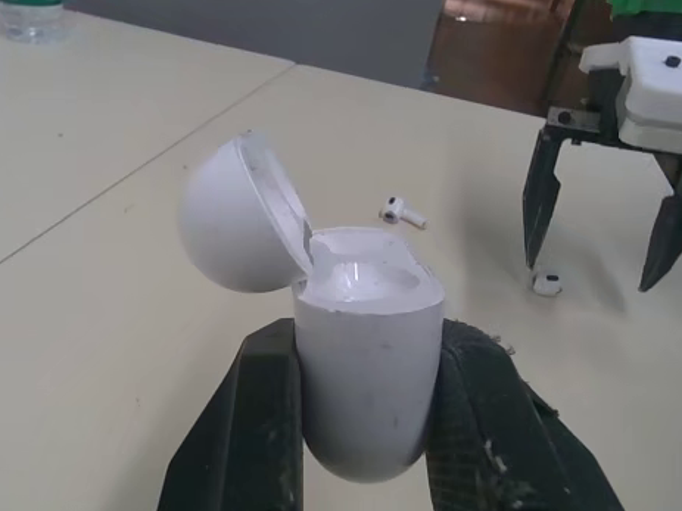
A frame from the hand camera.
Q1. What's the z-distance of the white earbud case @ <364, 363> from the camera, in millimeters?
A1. 72

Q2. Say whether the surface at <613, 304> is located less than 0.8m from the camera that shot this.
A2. yes

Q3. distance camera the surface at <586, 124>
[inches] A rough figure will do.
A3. 12

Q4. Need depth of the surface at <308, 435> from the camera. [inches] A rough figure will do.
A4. 3

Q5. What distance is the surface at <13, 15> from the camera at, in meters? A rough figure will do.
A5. 0.57

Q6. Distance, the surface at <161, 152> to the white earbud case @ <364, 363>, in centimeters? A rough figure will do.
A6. 38

